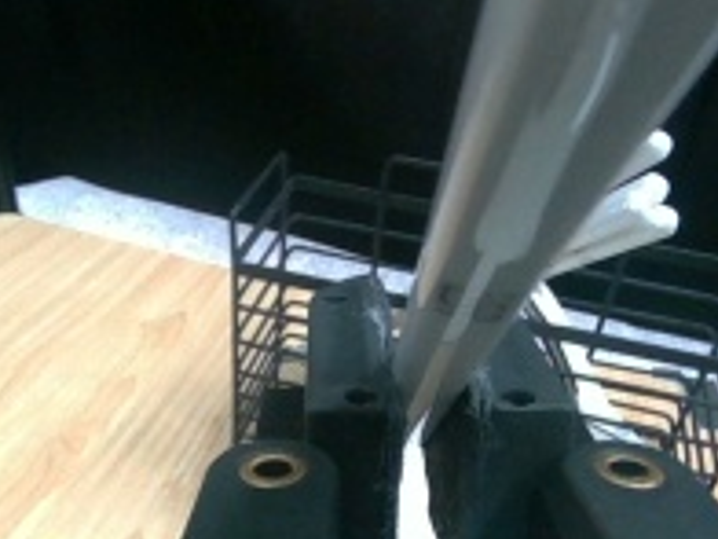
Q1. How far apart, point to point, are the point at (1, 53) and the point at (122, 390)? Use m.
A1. 1.171

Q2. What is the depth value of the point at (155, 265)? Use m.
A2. 0.540

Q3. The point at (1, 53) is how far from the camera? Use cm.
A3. 139.5

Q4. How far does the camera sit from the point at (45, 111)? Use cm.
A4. 150.8

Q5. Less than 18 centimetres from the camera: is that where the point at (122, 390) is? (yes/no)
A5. no

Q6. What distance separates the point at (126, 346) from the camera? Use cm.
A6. 46.3

